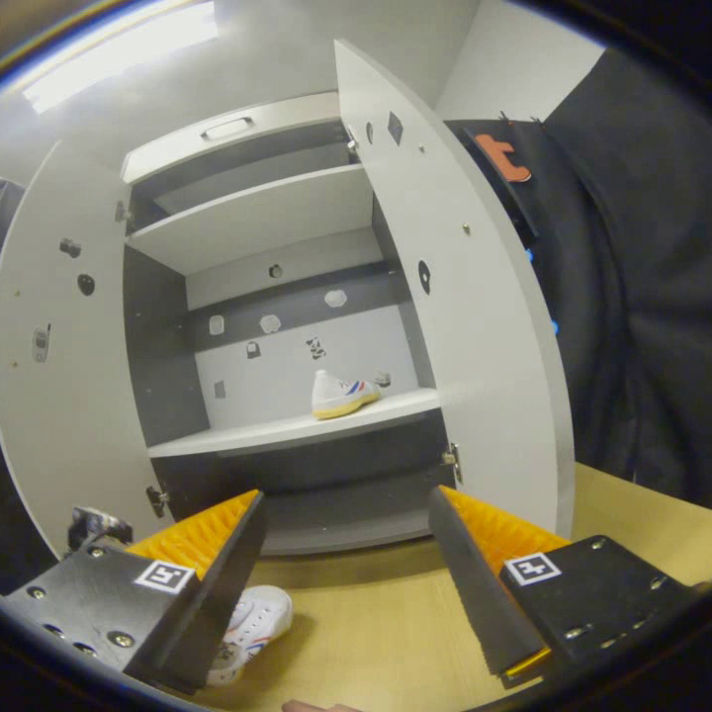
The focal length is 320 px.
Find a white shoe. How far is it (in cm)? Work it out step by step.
Pixel: (338, 397)
Edges: (313, 393), (367, 402)
Size in the image = √((367 - 313)² + (402 - 393)²) = 55 px
Actual size ≈ 8.1 cm
Distance = focal length · actual size / size in the image = 320 · 8.1 / 55 = 47.1 cm
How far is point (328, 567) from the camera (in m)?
0.456
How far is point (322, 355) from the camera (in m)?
0.710
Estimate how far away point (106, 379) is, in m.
0.382
